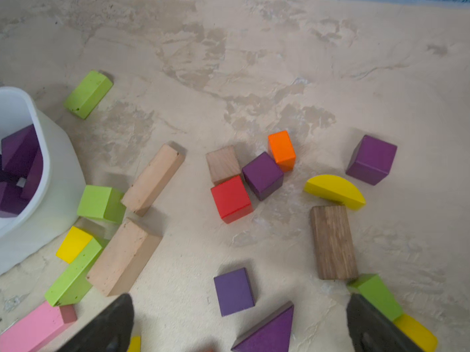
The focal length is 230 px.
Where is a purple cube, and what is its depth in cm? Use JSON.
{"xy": [233, 292], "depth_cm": 19.5}
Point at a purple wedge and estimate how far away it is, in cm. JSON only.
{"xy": [267, 338], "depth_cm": 17.0}
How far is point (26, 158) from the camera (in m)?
0.266
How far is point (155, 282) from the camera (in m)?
0.221
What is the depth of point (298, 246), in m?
0.215
